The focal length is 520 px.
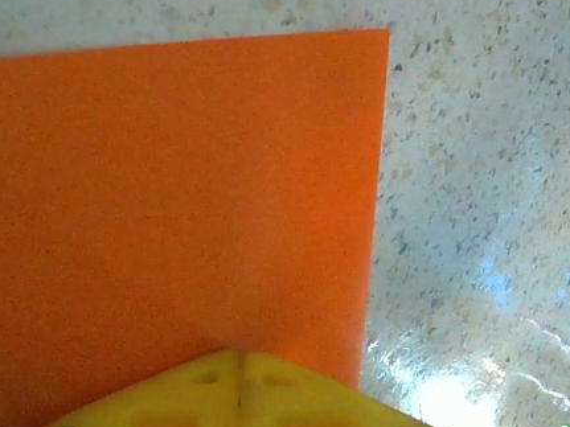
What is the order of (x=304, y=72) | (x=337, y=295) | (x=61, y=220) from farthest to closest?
(x=337, y=295), (x=304, y=72), (x=61, y=220)

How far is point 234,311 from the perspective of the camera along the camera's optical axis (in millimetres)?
90

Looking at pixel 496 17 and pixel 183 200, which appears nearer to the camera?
pixel 183 200

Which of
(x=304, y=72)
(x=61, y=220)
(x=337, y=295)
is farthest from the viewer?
(x=337, y=295)

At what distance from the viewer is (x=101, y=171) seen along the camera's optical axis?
0.211 feet

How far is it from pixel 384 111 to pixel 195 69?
4.4cm

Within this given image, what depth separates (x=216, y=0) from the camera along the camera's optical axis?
67 millimetres

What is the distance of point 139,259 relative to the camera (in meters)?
0.07

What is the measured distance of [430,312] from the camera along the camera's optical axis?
14.2 centimetres

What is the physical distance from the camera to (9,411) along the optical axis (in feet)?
0.22

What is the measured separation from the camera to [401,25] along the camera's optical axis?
0.10 m

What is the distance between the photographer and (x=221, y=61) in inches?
2.80

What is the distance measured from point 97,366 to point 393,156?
2.70 inches

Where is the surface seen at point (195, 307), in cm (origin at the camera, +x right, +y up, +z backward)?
(-1.5, -1.5, -8.4)

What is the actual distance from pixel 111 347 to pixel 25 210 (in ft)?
0.09

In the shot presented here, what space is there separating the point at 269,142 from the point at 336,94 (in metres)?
0.02

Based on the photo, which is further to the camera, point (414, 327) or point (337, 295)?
point (414, 327)

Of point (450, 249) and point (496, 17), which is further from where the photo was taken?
point (450, 249)

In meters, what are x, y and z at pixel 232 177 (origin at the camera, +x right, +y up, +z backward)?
(-0.008, 0.006, -0.080)

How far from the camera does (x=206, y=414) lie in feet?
0.23

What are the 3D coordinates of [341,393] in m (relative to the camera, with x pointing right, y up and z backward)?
(0.008, -0.026, -0.076)

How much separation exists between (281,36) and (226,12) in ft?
0.04

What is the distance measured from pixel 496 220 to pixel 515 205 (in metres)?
0.01
